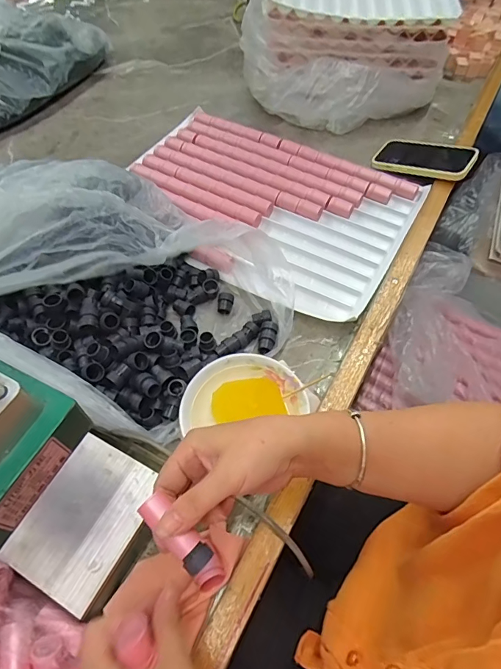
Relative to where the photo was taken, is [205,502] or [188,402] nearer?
[205,502]

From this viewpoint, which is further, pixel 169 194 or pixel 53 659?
pixel 169 194

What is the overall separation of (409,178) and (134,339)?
50.6cm

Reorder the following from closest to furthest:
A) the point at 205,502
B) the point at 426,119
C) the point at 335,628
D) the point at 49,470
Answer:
the point at 49,470 → the point at 205,502 → the point at 335,628 → the point at 426,119

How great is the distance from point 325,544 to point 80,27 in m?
1.085

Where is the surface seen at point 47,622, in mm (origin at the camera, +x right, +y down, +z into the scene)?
(-158, 224, 326)

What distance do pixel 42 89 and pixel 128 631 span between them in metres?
0.906

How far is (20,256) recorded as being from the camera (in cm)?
42.9

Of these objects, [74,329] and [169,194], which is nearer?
[74,329]

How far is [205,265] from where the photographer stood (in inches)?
22.56

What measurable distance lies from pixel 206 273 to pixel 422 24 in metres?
0.548

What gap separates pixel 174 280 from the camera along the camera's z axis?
55.2 centimetres

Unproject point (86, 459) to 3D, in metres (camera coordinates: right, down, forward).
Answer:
(-0.155, 0.118, 0.395)

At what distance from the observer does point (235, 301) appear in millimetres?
555

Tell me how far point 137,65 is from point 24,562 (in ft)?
3.086

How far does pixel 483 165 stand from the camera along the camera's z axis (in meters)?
1.007

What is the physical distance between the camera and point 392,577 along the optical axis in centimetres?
39.3

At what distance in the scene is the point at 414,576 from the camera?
356 millimetres

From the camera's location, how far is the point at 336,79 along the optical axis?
70.9cm

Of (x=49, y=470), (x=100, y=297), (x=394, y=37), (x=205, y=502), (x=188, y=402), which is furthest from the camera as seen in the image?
(x=394, y=37)

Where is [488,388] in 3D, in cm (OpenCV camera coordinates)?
(42.7, 9.7, 75.0)

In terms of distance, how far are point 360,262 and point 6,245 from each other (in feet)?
1.414

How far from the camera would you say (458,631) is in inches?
10.88
